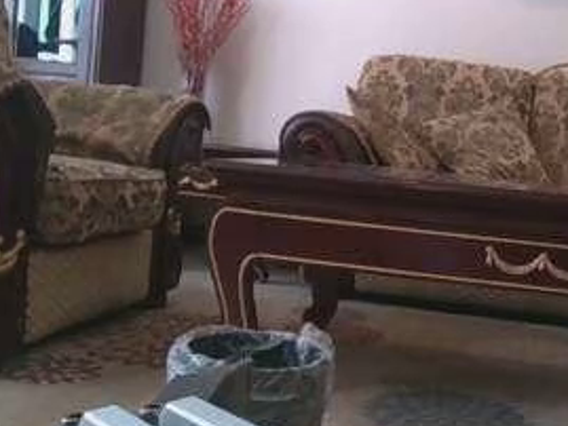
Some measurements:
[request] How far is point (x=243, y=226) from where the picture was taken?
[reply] 72.4 inches
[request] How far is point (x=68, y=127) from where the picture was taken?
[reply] 101.1 inches
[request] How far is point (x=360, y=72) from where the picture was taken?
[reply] 142.3 inches
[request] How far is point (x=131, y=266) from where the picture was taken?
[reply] 96.2 inches
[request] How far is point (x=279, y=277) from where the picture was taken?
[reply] 124.0 inches
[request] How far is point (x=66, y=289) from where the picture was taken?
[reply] 84.4 inches
